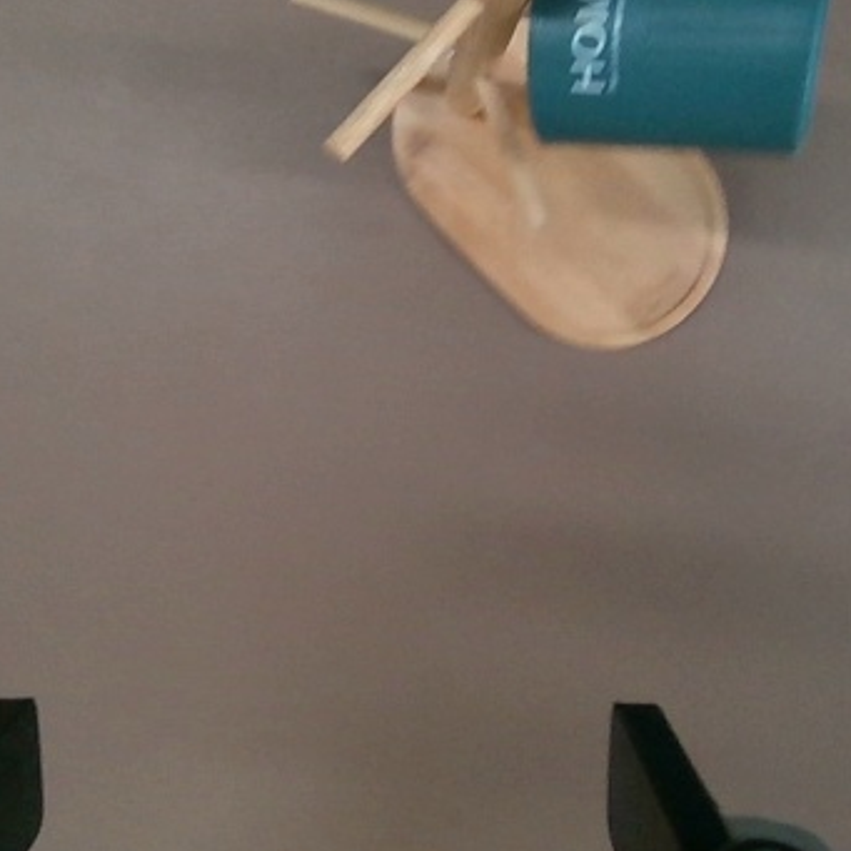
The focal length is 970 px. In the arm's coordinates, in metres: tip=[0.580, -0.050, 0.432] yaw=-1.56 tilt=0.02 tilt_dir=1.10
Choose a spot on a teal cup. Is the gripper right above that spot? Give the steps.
Teal cup: pixel (672, 33)
Spot straight below the gripper: (381, 439)
Gap right in the image: about 0.110 m
Gap up in the image: about 0.170 m
Image right, in the arm's axes = (cos(yaw), sin(yaw)) = (cos(-1.56), sin(-1.56)) = (0.011, -1.000)
Image up, in the arm's axes = (-sin(yaw), cos(yaw)) = (1.000, 0.011)
Move = gap right * image right + gap up * image up = 0.110 * (0.011, -1.000) + 0.170 * (1.000, 0.011) = (0.171, -0.108) m
New position = tip + move = (0.580, -0.050) + (0.171, -0.108) = (0.751, -0.158) m
Distance to move = sqrt(0.171^2 + (-0.108)^2) = 0.202 m
Lined up (within 0.02 m)? 0.202 >= 0.02, so no
